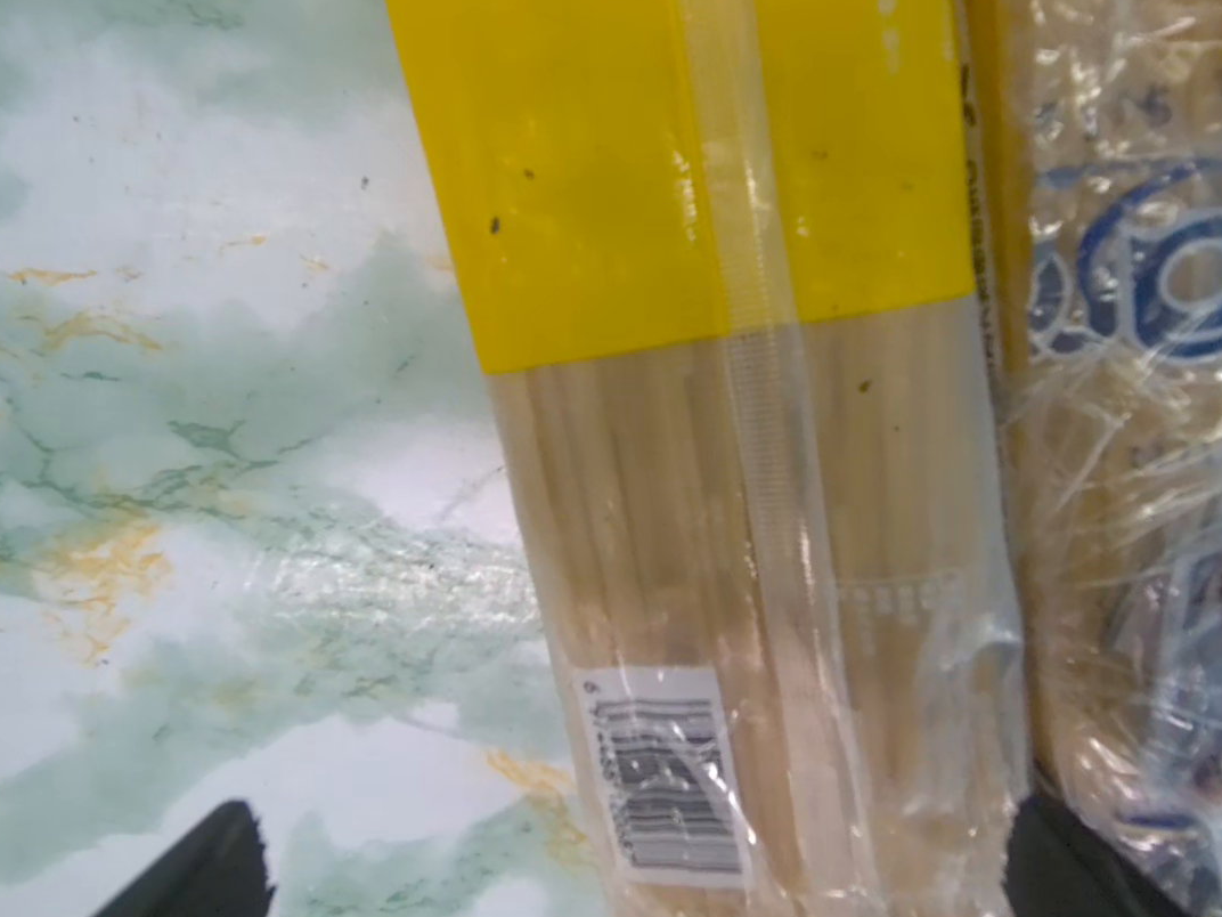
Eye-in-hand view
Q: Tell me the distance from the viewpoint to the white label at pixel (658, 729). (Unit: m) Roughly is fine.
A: 0.12 m
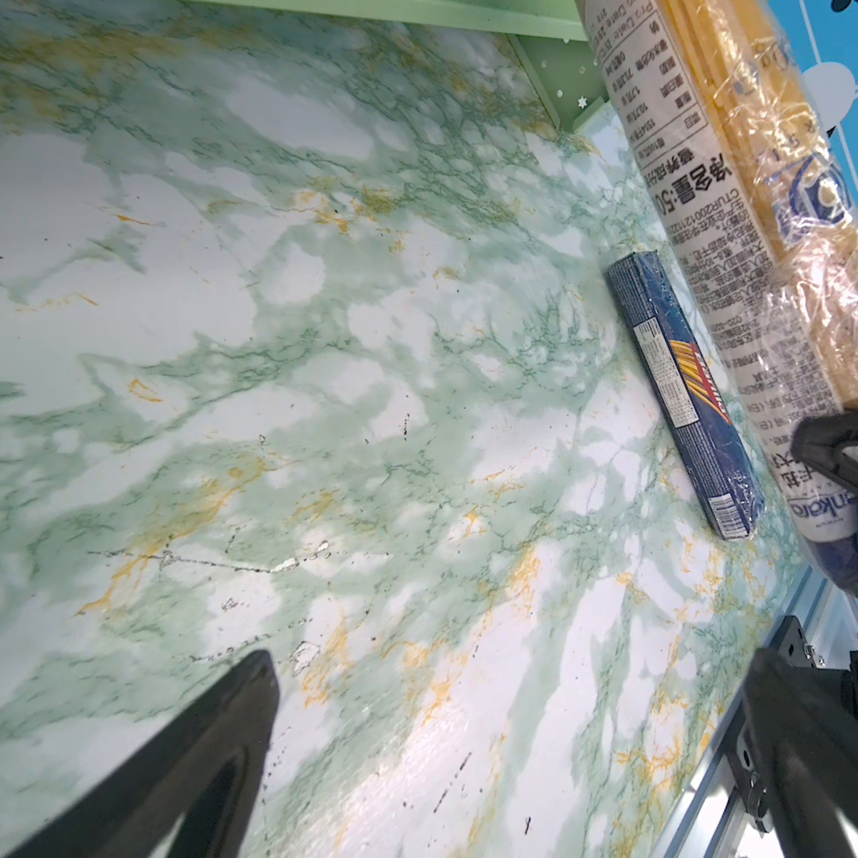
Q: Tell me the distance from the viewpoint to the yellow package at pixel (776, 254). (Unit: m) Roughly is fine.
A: 0.17 m
